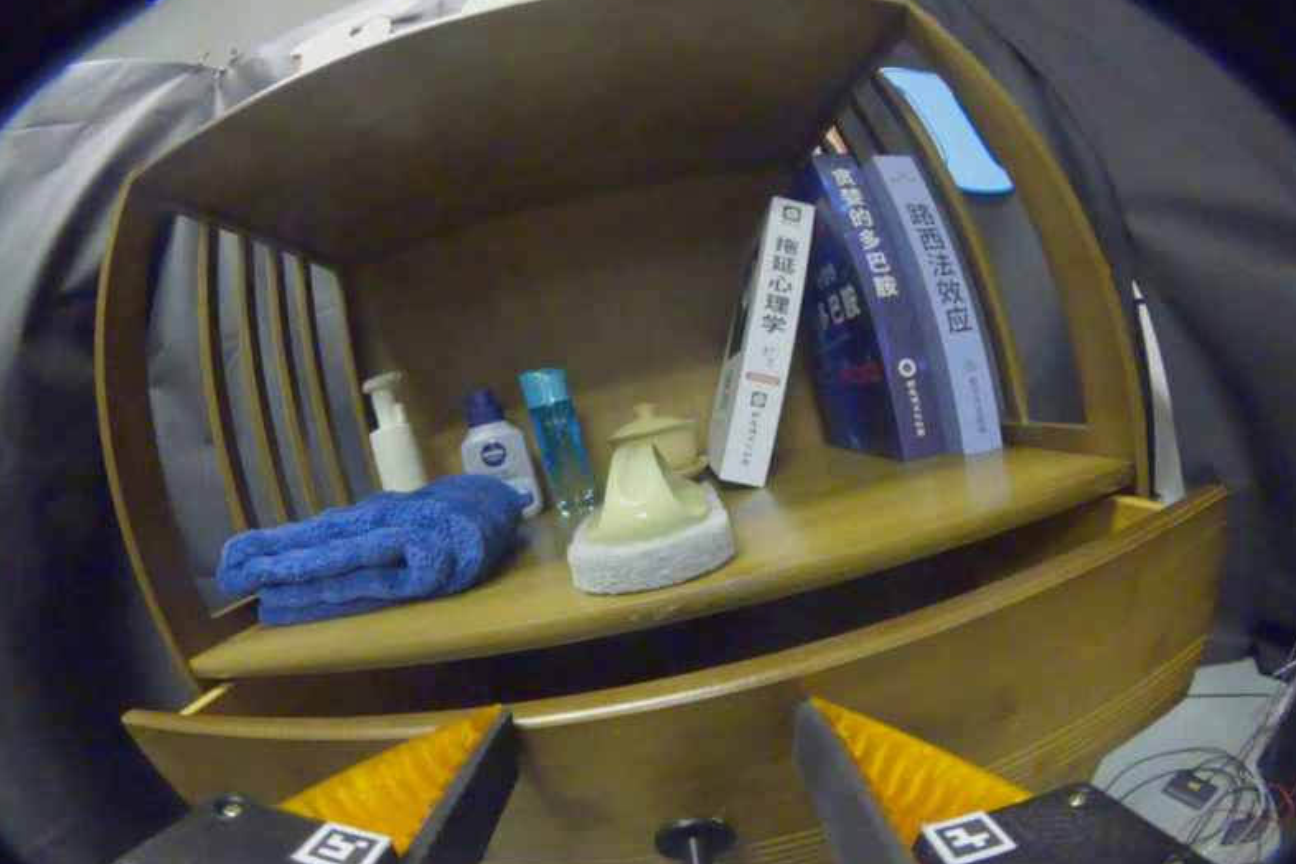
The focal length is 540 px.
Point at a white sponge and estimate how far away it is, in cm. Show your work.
Position in the image: (665, 559)
Opposite edges: (574, 582), (728, 518)
Span in pixels = sqrt((728 - 574)^2 + (582 - 518)^2) = 167 px
True span: about 7.1 cm
Depth = focal length * true span / span in pixels = 540 * 7.1 / 167 = 23.0 cm
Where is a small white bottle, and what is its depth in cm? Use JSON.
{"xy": [495, 449], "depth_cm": 46.7}
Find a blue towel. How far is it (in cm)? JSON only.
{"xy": [401, 548], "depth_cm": 25.4}
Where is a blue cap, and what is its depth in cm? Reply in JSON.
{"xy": [548, 391], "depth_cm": 44.0}
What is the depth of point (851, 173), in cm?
29.5
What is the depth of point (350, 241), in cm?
43.0
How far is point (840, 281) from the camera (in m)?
0.344
